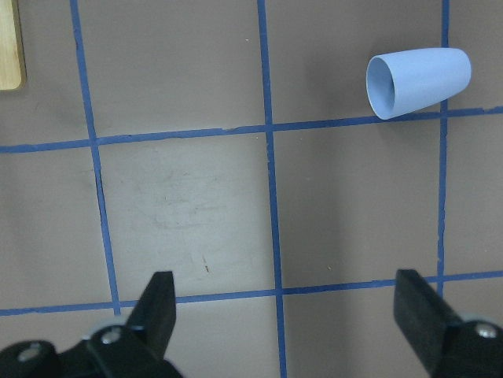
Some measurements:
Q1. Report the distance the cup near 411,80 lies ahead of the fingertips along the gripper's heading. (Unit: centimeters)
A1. 29.8 cm.

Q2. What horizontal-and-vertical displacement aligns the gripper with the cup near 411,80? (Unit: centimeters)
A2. Right 16.0 cm, up 10.4 cm.

